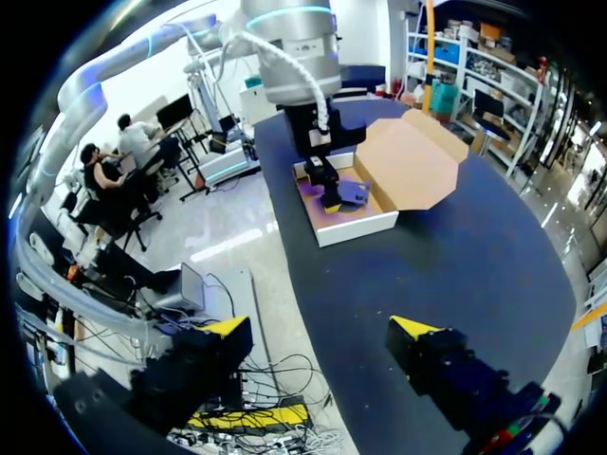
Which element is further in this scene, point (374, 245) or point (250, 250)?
point (250, 250)

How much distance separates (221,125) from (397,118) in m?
1.75

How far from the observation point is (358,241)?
33.7 cm

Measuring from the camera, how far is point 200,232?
1424 millimetres

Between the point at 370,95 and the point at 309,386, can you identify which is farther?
the point at 370,95

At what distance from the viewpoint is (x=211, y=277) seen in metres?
1.08

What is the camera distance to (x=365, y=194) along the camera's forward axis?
364 mm

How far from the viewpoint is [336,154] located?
1.603ft

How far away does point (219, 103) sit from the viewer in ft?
7.22

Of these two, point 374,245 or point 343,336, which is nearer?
point 343,336

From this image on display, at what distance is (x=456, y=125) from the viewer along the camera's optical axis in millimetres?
1938

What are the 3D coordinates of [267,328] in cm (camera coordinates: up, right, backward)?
(-45.3, -26.4, -97.0)

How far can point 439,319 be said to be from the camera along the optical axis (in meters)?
0.25

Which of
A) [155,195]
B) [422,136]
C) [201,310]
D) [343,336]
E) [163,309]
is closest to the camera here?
[343,336]

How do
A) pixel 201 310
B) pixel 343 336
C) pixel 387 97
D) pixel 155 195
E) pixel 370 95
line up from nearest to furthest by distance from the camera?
pixel 343 336, pixel 201 310, pixel 370 95, pixel 155 195, pixel 387 97

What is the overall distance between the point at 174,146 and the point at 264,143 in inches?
86.77

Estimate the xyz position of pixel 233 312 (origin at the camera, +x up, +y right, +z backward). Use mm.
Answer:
(-368, -446, -951)

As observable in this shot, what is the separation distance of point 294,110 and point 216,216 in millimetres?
1537

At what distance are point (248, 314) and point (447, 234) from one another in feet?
3.12

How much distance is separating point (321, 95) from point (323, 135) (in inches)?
1.96

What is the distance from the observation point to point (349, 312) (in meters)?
0.27

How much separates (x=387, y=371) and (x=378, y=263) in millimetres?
169

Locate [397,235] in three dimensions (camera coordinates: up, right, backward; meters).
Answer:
(0.014, 0.143, -0.335)
